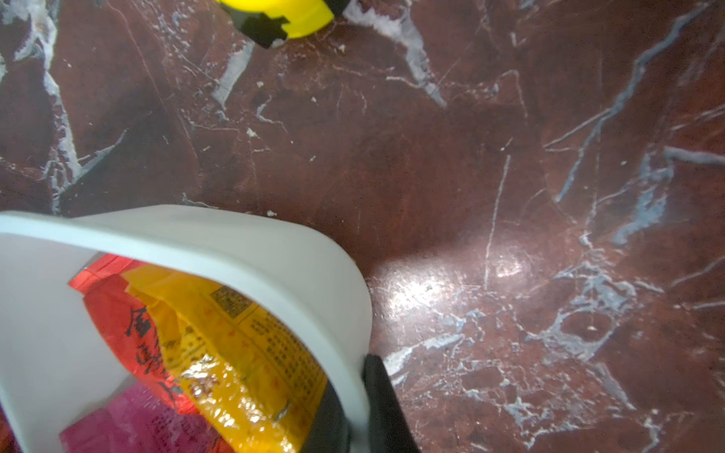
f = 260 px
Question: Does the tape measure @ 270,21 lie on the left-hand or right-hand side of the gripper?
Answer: Left.

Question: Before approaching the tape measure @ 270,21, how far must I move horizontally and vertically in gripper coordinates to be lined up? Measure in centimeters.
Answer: Left 3.2 cm, up 10.8 cm.

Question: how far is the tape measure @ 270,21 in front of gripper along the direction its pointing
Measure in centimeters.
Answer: 5.1 cm.

